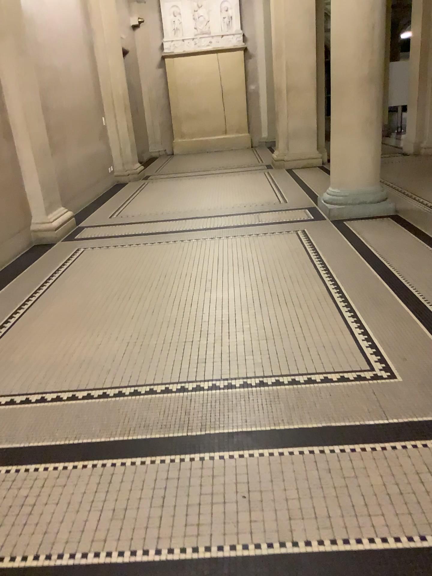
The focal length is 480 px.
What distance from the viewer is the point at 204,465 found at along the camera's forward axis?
1880 millimetres

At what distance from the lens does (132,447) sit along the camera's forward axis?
200 centimetres

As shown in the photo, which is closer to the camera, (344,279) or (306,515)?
(306,515)

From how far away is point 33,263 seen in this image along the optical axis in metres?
4.70

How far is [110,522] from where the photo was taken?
1.65 metres

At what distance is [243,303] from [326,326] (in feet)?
2.14

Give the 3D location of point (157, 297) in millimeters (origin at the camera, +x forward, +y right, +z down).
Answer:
(3570, -429, 114)

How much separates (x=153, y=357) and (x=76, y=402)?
52 centimetres

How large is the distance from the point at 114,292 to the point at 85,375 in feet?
3.95

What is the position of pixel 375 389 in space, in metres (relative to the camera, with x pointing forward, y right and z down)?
(2.24, 0.75, 0.50)

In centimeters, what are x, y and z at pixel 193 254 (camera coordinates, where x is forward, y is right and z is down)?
(450, -20, -26)

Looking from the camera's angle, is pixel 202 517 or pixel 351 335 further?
pixel 351 335

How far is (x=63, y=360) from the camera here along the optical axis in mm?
2785

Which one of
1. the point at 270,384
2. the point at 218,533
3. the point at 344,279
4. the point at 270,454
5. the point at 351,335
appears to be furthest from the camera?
the point at 344,279

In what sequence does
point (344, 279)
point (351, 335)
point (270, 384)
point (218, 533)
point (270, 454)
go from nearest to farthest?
point (218, 533)
point (270, 454)
point (270, 384)
point (351, 335)
point (344, 279)

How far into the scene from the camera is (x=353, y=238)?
4531 millimetres

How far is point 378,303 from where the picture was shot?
10.2 feet

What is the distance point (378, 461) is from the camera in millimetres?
1808

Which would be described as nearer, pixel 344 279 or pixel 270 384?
pixel 270 384

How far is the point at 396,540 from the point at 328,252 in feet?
9.73

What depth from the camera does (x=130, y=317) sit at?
129 inches

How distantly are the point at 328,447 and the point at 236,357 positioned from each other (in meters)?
0.84

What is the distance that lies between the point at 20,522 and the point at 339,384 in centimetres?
147
